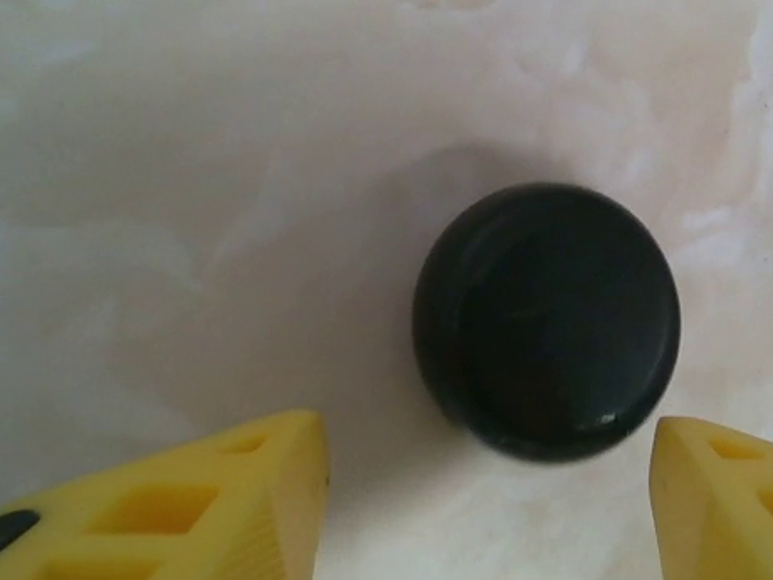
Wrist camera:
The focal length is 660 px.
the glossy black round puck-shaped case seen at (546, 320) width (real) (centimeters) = 5
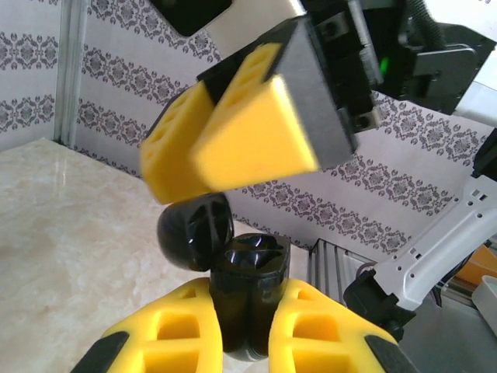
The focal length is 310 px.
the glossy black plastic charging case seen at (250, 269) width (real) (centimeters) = 2
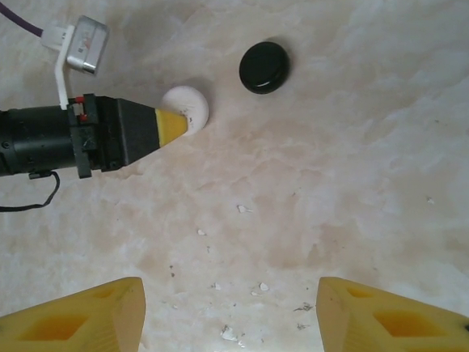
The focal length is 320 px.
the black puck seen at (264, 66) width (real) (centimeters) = 5
